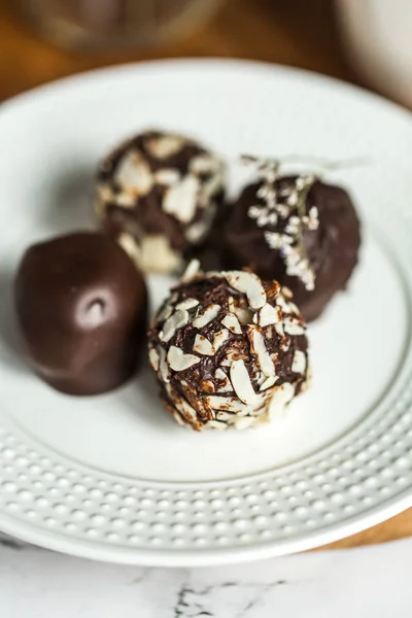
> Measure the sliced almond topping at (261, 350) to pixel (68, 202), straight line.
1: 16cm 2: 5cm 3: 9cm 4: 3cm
3
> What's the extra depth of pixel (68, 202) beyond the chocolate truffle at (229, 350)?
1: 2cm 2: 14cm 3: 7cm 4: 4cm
3
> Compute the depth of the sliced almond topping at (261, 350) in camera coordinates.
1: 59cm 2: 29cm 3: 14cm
2
